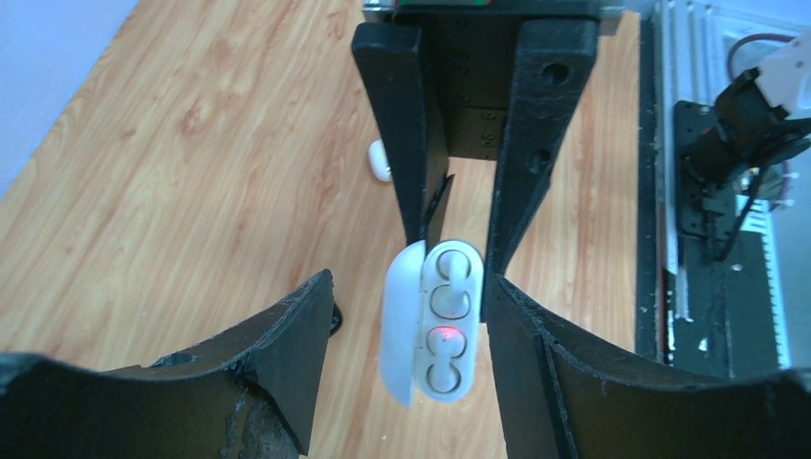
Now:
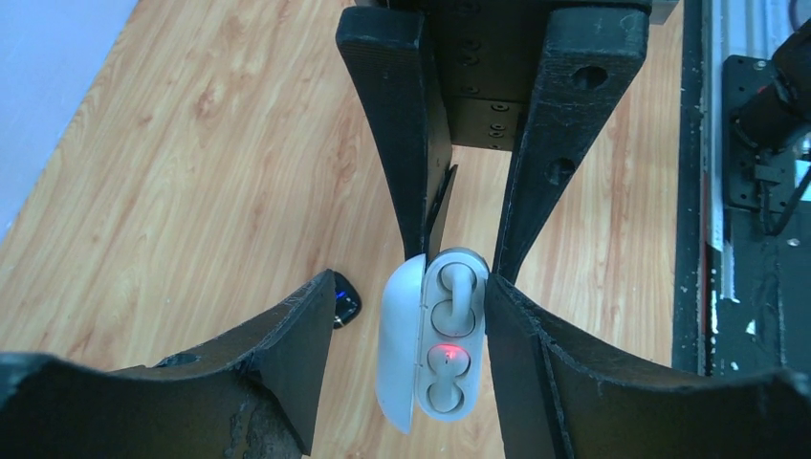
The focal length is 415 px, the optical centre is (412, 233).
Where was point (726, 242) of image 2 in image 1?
[680, 266]
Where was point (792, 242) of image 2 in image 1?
[736, 267]
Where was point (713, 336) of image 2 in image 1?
[671, 352]
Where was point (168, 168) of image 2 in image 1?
[150, 182]
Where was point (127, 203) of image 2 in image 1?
[105, 214]
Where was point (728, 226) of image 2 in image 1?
[681, 251]
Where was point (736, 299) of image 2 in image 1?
[690, 319]
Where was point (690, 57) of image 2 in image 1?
[645, 100]
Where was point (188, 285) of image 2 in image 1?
[166, 298]
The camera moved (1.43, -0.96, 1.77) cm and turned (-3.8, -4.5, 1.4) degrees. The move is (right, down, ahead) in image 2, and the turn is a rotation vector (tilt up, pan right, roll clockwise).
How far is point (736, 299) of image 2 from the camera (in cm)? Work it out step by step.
In image 1: (690, 319)
Lens distortion: small
With the camera's turn undone = (690, 319) rotated by (3.8, 4.5, -1.4) degrees = (738, 287)
Shift in y = 287 - 299 = -12 px
Pixels from centre = 287 - 233 = 54 px
Depth = (focal length * move down - pixels from centre * move ahead) / shift = (415 * (-0.96) - 54 * 1.77) / (-12) = (-398.4 - 95.58) / (-12) = -493.98 / (-12) = 41.2 cm
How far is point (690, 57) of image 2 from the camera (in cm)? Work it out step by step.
In image 1: (645, 100)
Lens distortion: small
With the camera's turn undone = (645, 100) rotated by (3.8, 4.5, -1.4) degrees = (693, 55)
Shift in x = 693 - 690 = 3 px, too small to triangulate
Depth by eye ~ 50.9 cm
